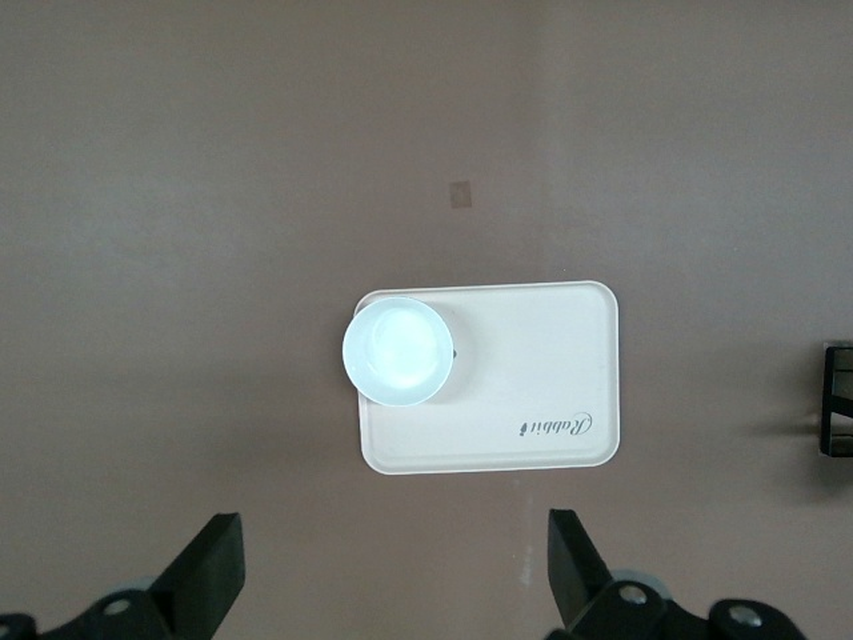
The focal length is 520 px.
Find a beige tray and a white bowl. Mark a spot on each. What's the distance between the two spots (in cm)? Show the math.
Beige tray: pixel (533, 387), depth ≈ 60.9 cm
White bowl: pixel (399, 351), depth ≈ 59.1 cm
Difference across the image ≈ 16.3 cm
Depth difference = 60.9 - 59.1 = 1.8 cm
Straight-line distance = √(difference across the image² + depth difference²) = √(16.3² + 1.8²) = 16.4 cm
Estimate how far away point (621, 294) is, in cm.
60.0
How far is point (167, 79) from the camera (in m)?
0.589
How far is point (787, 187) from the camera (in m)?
0.587
